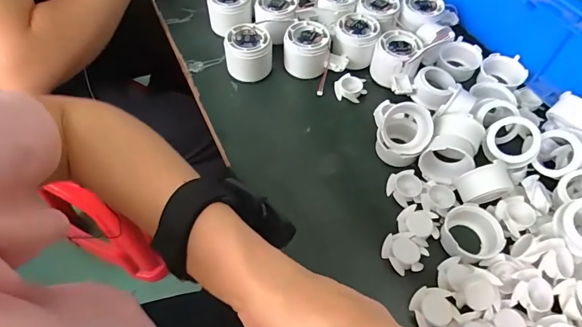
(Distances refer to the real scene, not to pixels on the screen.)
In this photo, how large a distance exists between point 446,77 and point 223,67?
0.28 m

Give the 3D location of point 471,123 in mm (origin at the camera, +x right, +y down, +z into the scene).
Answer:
(193, -42, 411)

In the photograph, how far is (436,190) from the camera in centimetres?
41.0

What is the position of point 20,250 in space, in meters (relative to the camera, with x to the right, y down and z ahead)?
(-0.170, 0.054, 0.241)

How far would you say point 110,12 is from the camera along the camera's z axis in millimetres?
516

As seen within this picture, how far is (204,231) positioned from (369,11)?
16.07 inches

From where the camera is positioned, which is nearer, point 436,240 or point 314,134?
point 436,240

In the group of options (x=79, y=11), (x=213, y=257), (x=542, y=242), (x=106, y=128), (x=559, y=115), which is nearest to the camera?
(x=213, y=257)

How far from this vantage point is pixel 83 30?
1.690 ft

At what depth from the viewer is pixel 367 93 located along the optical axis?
0.50 metres

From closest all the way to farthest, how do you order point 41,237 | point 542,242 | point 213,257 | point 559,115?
1. point 213,257
2. point 41,237
3. point 542,242
4. point 559,115

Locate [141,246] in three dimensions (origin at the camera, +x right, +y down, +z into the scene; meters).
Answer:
(-0.391, 0.218, 1.006)

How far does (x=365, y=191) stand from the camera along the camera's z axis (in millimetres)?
415

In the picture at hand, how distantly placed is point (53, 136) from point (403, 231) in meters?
0.31

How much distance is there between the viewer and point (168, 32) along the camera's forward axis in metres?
0.55

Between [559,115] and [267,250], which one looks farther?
[559,115]

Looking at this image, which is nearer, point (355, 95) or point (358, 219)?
point (358, 219)

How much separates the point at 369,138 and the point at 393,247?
0.445ft

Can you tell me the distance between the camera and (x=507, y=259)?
1.169 ft

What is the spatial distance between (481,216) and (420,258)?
8.1cm

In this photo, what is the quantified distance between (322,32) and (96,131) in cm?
30.9

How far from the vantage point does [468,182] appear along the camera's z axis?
1.251 ft

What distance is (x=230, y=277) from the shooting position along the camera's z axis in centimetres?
20.9
